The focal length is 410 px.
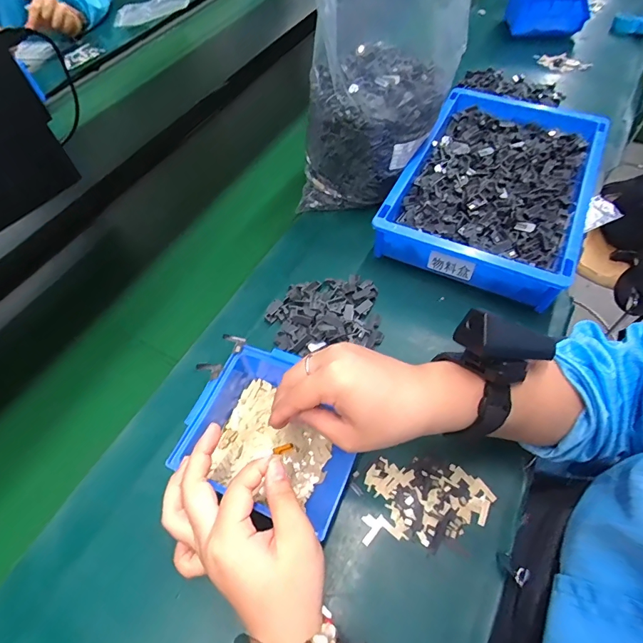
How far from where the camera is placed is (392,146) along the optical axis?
0.465 m

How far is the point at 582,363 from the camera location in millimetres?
312

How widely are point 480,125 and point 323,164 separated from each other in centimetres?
24.2

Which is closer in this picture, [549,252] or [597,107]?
[549,252]

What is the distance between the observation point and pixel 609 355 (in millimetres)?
308

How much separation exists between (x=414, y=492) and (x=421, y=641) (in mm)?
104

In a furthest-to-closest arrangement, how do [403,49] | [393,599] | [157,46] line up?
[157,46]
[403,49]
[393,599]

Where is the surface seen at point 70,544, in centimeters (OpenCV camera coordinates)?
(-21.0, 18.7, 34.0)

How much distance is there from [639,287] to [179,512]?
0.918 m

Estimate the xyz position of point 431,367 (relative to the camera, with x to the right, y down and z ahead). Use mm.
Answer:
(84, 35, 311)

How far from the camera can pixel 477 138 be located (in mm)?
565

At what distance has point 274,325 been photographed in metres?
0.459

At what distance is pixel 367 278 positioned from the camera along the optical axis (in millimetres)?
500

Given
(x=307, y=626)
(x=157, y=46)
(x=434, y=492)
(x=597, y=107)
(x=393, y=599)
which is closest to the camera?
(x=307, y=626)

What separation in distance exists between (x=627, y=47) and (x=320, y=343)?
0.918 metres

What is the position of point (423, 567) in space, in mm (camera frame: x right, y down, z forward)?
(81, 197, 325)

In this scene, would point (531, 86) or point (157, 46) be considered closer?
point (531, 86)

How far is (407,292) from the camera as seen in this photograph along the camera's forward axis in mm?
495

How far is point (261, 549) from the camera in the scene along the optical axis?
0.246 metres

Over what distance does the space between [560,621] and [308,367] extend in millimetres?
212

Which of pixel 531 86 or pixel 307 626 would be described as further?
pixel 531 86

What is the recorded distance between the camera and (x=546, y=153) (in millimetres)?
536

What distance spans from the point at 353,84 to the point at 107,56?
0.783 meters
